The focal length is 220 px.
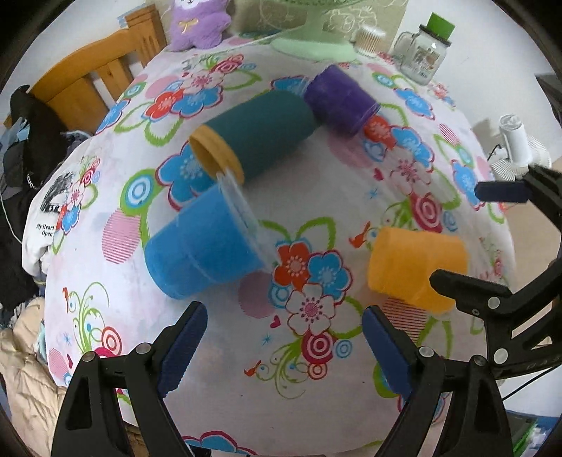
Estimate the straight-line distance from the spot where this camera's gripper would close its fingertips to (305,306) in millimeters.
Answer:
48

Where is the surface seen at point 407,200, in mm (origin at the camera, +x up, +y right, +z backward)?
(49, 137, -206)

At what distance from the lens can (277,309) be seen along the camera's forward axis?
0.556 ft

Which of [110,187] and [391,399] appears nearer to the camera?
[391,399]

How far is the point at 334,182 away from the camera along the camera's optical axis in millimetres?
204

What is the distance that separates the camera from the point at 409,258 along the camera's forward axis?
0.433ft

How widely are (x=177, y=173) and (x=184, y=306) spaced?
0.436 feet

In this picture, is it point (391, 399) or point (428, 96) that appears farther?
point (428, 96)

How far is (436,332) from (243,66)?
0.453 m

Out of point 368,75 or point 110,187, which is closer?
point 110,187

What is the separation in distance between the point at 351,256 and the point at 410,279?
6.2cm

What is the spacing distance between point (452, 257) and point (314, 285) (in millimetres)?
115

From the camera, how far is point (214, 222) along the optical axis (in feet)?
0.378

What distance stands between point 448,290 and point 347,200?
0.130 meters

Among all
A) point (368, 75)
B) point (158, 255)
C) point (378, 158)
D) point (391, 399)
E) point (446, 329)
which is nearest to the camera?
point (158, 255)

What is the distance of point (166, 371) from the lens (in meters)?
0.063

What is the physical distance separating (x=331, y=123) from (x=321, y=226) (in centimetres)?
12.8

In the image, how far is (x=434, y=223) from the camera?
0.661ft

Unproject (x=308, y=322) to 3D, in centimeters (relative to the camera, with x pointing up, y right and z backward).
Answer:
(-6.3, 2.1, -16.8)

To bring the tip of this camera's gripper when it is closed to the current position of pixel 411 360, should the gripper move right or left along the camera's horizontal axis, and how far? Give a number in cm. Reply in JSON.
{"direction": "right", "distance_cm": 5.1}

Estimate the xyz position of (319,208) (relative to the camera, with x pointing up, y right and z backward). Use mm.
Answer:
(33, 33, -196)

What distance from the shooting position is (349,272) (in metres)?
0.181

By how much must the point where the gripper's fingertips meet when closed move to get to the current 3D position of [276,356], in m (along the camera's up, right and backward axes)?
(-0.056, -0.005, -0.028)

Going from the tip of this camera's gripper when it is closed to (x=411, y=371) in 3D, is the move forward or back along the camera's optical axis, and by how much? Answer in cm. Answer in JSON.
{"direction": "back", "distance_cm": 7.0}

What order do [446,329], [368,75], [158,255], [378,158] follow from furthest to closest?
[368,75]
[378,158]
[446,329]
[158,255]

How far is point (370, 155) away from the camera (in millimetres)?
218

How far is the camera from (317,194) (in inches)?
7.85
